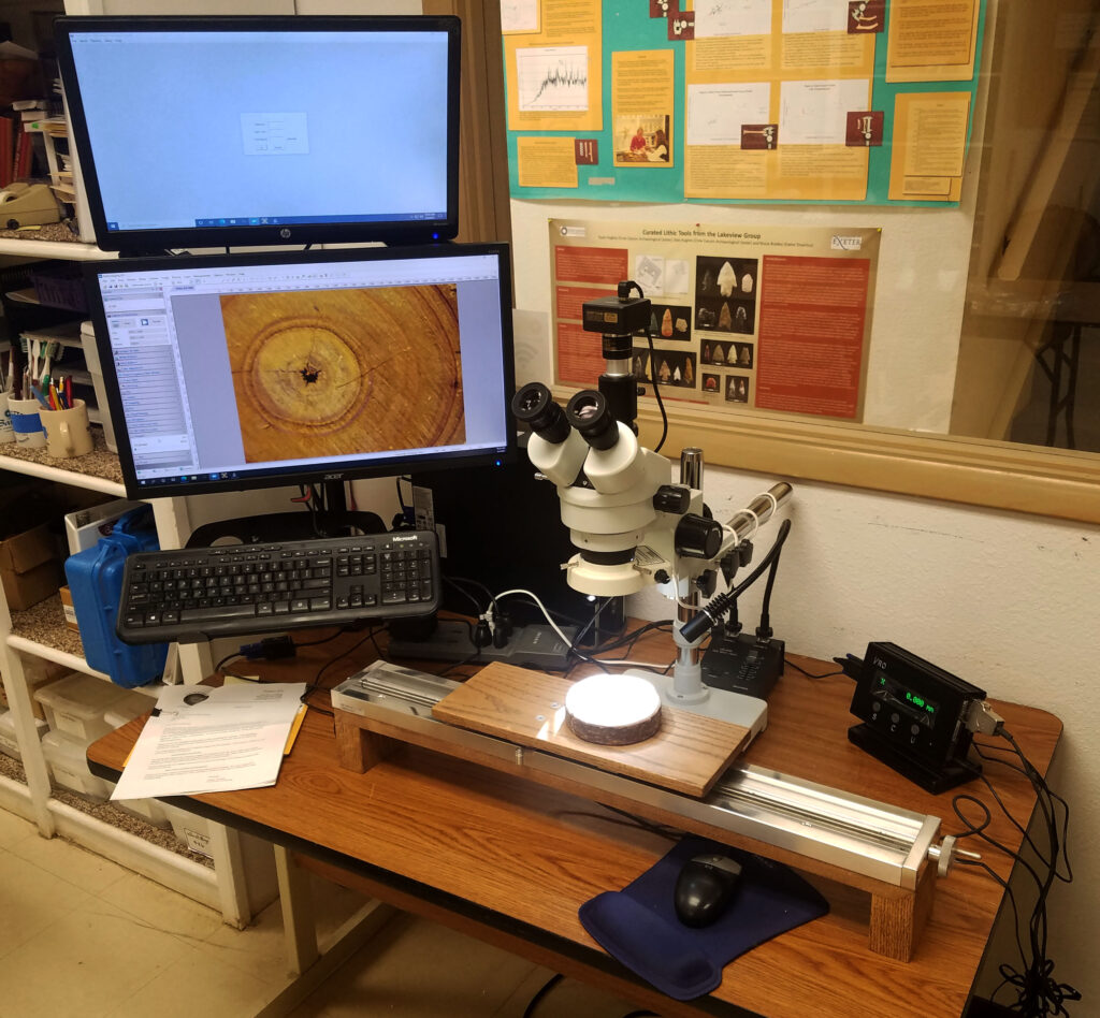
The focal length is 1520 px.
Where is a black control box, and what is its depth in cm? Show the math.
Location: (914, 717)
Edge pixels: (867, 645), (963, 783)
Span in the image = √((963 − 867)² + (783 − 645)²) = 168 px
Actual span ≈ 19.2 cm
Distance from the camera = focal length × actual span / span in the image = 1520 × 19.2 / 168 = 173.7 cm
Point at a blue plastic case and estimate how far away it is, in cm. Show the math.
Location: (104, 600)
Edge pixels: (118, 684), (120, 517)
Span in the image = √((120 − 118)² + (684 − 517)²) = 167 px
Actual span ≈ 25.8 cm
Distance from the camera = focal length × actual span / span in the image = 1520 × 25.8 / 167 = 234.8 cm
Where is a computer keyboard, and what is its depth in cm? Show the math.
Location: (276, 587)
Edge pixels: (120, 602), (437, 569)
Span in the image = √((437 − 120)² + (602 − 569)²) = 319 px
Actual span ≈ 39.9 cm
Distance from the camera = focal length × actual span / span in the image = 1520 × 39.9 / 319 = 190.1 cm
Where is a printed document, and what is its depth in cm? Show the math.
Location: (213, 740)
Edge pixels: (111, 795), (301, 702)
Span in the image = √((301 − 111)² + (795 − 702)²) = 212 px
Actual span ≈ 25.3 cm
Distance from the camera = focal length × actual span / span in the image = 1520 × 25.3 / 212 = 181.4 cm
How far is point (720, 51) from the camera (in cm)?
186.4
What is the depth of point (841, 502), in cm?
194.6
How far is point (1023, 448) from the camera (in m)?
1.83
